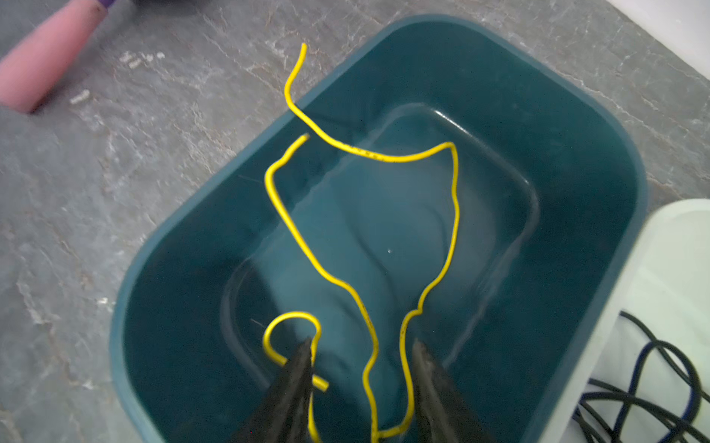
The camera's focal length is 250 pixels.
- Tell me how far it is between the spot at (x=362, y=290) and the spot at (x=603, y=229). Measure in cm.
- 13.4 centimeters
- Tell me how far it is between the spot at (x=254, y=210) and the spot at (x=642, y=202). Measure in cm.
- 20.2 centimeters
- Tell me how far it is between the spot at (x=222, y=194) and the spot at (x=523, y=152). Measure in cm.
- 19.8 centimeters
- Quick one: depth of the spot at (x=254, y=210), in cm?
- 15.1 centimeters
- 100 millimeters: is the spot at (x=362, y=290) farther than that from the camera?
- yes
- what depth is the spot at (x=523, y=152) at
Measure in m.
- 0.179 meters
